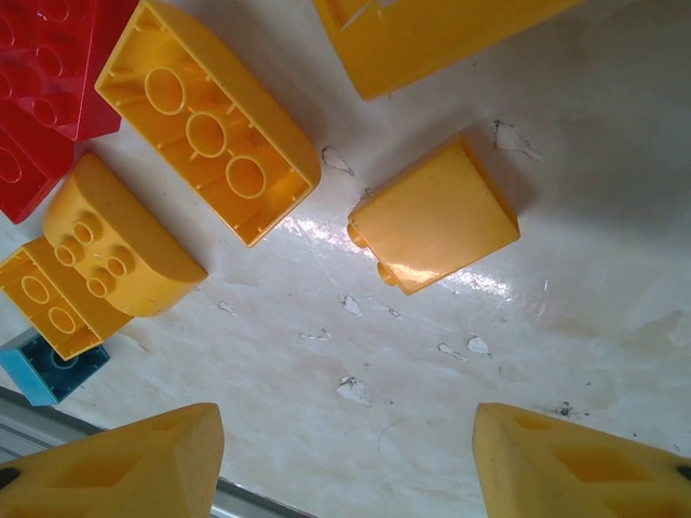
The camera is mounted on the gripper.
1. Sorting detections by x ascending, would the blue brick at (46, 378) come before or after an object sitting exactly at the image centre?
before
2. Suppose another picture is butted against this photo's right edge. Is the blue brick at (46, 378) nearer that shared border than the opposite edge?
no
